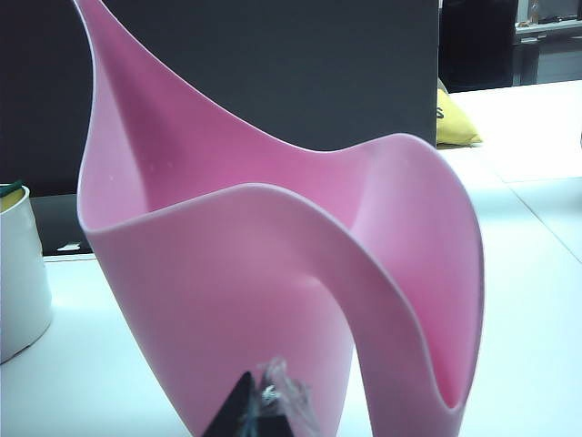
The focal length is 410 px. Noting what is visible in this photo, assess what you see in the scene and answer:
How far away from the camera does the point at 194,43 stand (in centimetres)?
55.5

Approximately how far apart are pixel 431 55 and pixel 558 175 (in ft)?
0.896

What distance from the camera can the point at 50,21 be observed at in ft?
1.818

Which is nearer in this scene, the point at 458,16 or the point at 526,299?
the point at 526,299

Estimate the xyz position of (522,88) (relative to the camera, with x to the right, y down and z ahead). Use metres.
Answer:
(0.674, -0.383, 1.239)

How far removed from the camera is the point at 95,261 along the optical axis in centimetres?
54.6

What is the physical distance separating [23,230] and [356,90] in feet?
1.400

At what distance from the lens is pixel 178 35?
55.2cm

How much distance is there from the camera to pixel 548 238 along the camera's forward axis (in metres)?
0.466

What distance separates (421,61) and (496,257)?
272mm

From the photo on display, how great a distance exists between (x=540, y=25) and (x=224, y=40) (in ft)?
15.523

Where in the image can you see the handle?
[400,273]

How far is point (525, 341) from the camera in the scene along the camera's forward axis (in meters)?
0.329

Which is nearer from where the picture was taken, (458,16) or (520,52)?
(458,16)

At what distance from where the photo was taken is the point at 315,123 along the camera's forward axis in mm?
594

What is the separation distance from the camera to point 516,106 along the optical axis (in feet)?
3.421

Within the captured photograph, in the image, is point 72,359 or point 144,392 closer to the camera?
point 144,392

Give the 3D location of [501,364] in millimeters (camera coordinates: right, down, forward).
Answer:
(153, 110, 310)
